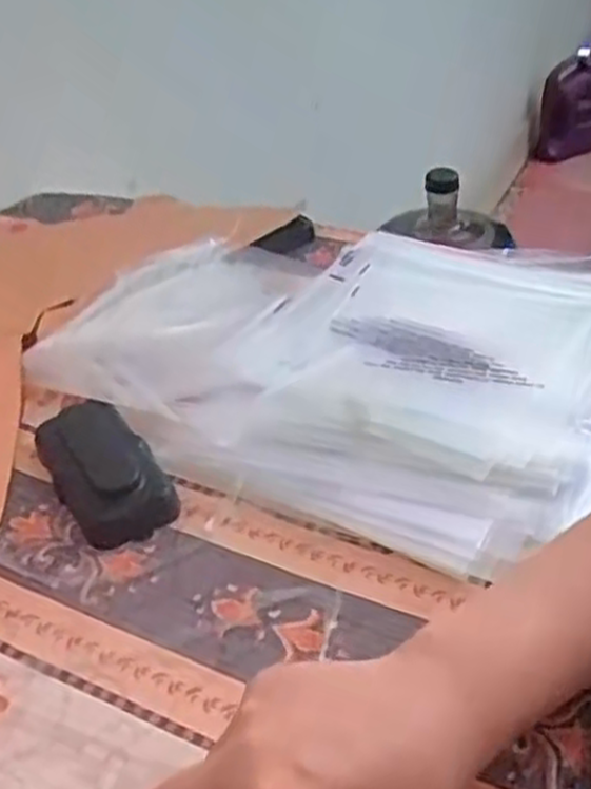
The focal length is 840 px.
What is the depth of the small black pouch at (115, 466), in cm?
47.2
